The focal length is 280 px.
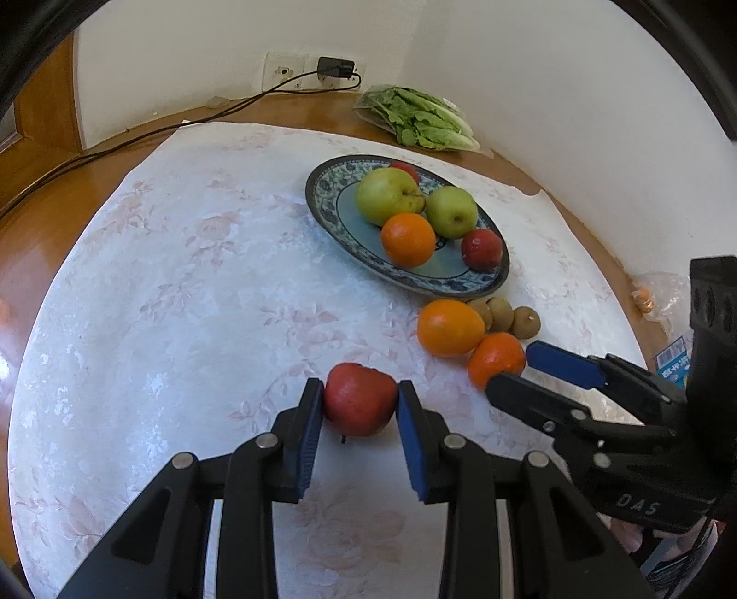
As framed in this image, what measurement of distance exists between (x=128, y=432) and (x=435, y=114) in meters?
0.514

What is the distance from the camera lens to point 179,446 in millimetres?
95

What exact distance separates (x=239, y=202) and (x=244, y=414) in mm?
154

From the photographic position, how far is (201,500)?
5.8 cm

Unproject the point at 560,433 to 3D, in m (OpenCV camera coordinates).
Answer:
(0.083, 0.048, 0.085)

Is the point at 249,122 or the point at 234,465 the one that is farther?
the point at 249,122

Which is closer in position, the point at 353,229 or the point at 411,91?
the point at 353,229

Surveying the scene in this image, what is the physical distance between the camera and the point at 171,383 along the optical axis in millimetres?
109

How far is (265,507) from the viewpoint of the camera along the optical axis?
0.177 ft

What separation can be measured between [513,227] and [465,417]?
0.255 m

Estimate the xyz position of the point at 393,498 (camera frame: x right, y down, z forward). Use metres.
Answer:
(0.016, 0.083, 0.108)

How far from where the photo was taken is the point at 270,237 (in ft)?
0.578

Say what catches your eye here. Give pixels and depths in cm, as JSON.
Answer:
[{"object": "red apple", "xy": [359, 399], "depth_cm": 10.3}, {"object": "desk", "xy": [184, 277], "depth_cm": 14.1}]

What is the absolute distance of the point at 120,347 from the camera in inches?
4.24

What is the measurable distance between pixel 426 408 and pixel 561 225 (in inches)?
16.50

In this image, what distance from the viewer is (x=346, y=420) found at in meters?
0.104

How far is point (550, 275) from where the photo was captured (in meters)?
0.258

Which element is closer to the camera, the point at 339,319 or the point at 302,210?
the point at 339,319
